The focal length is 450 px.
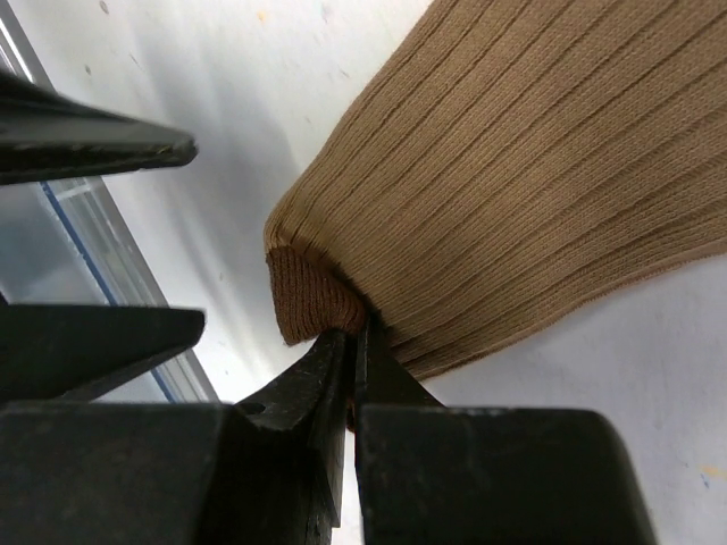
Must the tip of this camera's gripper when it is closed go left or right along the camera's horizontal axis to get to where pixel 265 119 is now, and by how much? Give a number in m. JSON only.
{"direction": "left", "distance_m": 0.028}

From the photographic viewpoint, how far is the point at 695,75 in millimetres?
70

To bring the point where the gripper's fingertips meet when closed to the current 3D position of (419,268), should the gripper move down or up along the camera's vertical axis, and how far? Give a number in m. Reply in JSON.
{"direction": "up", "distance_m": 0.019}

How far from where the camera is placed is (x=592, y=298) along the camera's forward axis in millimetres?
98

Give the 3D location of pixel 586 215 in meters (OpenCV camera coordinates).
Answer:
(0.043, -0.011, 0.089)

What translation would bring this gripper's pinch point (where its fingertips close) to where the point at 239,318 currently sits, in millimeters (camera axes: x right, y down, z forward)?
(-59, 5, 67)

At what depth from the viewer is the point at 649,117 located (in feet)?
0.250

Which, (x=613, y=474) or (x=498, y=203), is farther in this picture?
(x=498, y=203)

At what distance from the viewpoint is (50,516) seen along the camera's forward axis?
0.096 ft

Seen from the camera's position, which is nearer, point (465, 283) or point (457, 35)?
point (457, 35)

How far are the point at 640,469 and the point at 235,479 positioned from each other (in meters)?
0.118

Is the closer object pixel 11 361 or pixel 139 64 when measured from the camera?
pixel 11 361

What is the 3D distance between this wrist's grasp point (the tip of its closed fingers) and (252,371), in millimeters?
111

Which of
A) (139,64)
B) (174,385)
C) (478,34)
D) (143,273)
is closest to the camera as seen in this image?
(478,34)

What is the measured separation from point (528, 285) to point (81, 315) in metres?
0.133

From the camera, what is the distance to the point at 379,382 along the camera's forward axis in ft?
0.291

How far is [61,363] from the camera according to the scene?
122 millimetres

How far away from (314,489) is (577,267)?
2.75 inches

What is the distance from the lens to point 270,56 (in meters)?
0.124

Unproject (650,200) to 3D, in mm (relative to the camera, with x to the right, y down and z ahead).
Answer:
(51, -13, 82)

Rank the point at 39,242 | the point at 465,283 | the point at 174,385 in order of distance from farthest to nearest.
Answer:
the point at 39,242, the point at 174,385, the point at 465,283

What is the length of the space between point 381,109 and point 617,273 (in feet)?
0.207

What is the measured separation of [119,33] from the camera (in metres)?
0.163

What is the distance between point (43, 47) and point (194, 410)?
25.0cm

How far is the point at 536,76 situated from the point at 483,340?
2.56 inches

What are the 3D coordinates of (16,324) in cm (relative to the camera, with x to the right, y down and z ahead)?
(-10.6, 1.6, 13.2)

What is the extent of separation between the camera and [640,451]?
0.113 metres
